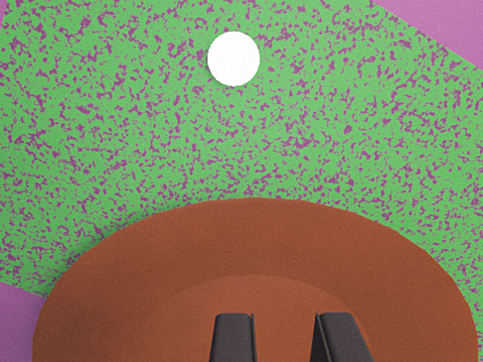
Input: In the direction the fingers point, how far is the coin ahead of the jaws (inches)?
Output: roughly 4.2in
Input: L/R offset to the spot at x=238, y=15 from the tips (inches)?
Output: left: 0.4in
Input: What lateral offset separates the coin from the gripper's fingertips (inches)?
Output: left: 0.4in
Input: how much do i slide the jaws over and up or down so they're lined up on the spot at x=466, y=78
I need it in inches.
Output: right: 3.4in, then up: 1.7in
Input: how much further does the gripper need to advance to be level with the plate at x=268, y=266
I need it in inches.
Output: roughly 4.1in
